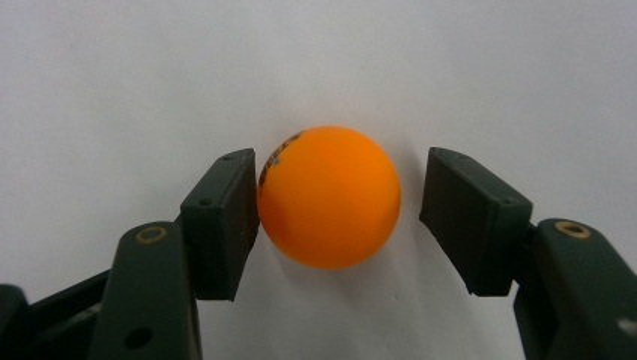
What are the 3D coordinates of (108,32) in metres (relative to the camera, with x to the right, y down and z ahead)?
(-0.076, -0.054, 0.118)

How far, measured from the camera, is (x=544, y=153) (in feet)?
0.376

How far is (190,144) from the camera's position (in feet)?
0.385

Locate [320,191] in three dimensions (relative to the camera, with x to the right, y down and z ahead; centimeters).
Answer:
(0.1, 0.3, 8.7)

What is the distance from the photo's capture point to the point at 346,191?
0.285 ft

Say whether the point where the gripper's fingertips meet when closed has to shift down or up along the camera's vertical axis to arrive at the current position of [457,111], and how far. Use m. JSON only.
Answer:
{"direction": "up", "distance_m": 0.031}

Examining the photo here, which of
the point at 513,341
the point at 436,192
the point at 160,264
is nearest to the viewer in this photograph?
the point at 160,264

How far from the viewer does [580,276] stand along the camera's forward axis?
56 millimetres

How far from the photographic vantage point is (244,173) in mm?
86

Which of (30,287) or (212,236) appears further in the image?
(30,287)

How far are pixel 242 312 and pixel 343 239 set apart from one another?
5.5 centimetres

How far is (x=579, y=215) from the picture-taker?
0.375 ft

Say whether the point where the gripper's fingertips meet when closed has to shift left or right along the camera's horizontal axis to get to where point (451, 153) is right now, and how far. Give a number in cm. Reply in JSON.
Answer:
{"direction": "right", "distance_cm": 2.9}

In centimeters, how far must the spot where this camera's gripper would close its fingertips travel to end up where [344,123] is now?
2.7

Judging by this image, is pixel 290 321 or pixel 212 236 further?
pixel 290 321

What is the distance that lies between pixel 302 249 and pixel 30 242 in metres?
0.104

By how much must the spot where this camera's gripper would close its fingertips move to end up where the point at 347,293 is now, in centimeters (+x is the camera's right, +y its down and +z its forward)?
(0.2, 3.4, 0.4)

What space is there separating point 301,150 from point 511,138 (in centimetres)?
7.8

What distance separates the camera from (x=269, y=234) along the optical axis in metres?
0.093

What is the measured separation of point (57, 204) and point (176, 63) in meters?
0.067

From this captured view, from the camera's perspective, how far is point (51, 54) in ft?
0.388

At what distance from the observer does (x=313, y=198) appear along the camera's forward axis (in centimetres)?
8.7

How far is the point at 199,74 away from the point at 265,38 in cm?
2.7

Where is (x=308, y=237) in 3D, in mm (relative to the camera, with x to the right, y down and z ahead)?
(-2, 16, 88)

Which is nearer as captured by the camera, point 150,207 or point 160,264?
point 160,264

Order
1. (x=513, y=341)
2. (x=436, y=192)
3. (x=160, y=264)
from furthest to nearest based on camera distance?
(x=513, y=341), (x=436, y=192), (x=160, y=264)

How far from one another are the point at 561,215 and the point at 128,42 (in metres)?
0.167
